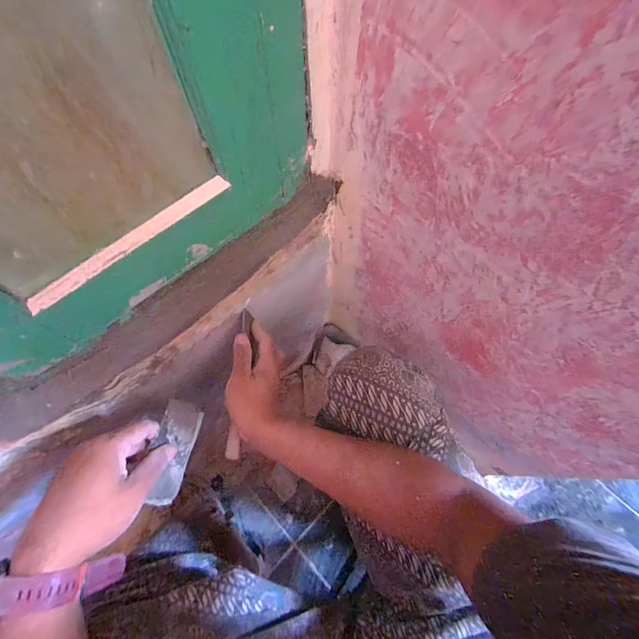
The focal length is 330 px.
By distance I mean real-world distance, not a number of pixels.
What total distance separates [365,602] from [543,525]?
0.576 meters

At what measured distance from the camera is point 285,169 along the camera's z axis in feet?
1.165

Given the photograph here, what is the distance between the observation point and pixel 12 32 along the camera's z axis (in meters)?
0.161

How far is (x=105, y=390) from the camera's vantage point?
35.5cm

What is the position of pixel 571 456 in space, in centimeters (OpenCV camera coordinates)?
(37.0, 20.2, 48.4)

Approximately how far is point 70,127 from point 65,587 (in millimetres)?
330

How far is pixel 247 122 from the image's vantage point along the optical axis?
278mm

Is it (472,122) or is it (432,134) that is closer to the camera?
(472,122)

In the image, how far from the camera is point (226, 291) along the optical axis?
408mm

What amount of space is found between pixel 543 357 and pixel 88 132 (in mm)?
467

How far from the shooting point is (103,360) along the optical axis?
33.7cm

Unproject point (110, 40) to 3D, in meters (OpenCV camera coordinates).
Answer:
(-0.121, -0.161, 0.190)

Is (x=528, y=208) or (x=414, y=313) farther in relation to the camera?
(x=414, y=313)

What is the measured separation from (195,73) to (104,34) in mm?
55

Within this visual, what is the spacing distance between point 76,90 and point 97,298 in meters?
0.161

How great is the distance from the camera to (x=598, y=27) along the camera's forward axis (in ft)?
0.560

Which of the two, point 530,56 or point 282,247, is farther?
point 282,247

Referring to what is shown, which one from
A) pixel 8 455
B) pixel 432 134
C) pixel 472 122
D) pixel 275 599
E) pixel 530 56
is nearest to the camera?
pixel 530 56

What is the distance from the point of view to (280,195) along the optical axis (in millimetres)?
376

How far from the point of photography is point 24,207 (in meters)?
0.214

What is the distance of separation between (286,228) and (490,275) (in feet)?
0.799

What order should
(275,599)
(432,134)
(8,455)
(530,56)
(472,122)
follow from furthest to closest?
(275,599)
(8,455)
(432,134)
(472,122)
(530,56)

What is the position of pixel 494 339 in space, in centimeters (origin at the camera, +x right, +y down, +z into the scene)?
(22.0, 2.5, 41.2)
